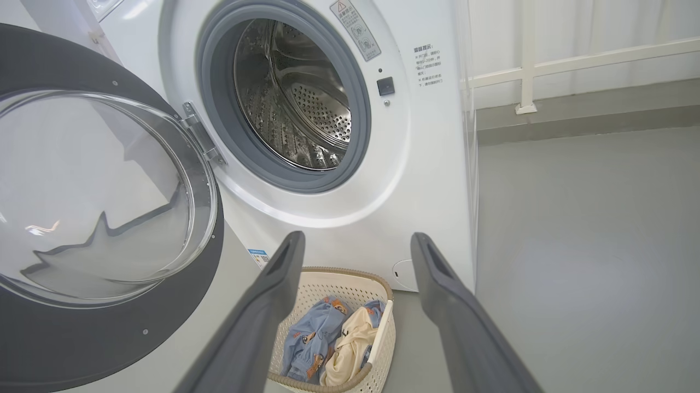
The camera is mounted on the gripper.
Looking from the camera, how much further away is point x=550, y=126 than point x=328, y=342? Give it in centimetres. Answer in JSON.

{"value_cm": 45.9}

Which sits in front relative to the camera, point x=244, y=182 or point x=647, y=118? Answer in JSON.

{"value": "point x=244, y=182"}

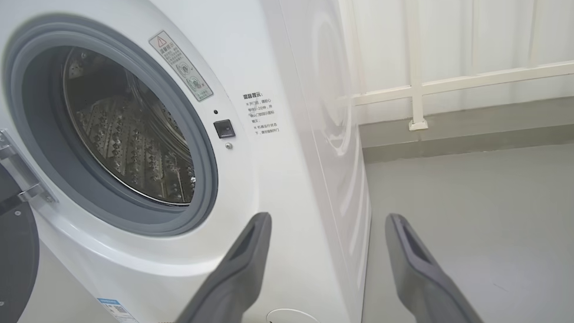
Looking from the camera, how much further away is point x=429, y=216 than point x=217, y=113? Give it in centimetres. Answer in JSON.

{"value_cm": 41.9}

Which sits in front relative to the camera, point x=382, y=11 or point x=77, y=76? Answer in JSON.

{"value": "point x=77, y=76"}

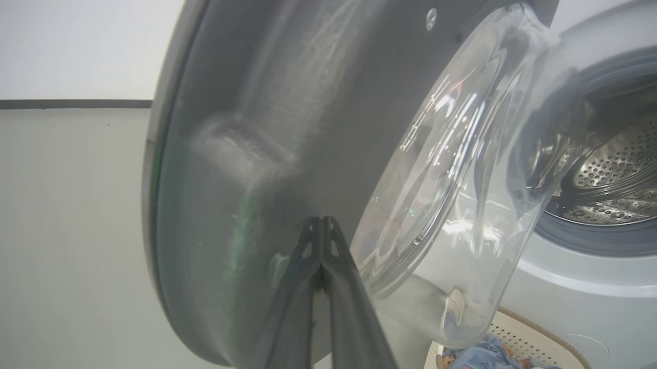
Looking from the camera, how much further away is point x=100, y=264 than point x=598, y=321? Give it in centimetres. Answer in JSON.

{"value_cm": 12.7}

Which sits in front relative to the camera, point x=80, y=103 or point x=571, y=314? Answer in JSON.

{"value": "point x=571, y=314"}

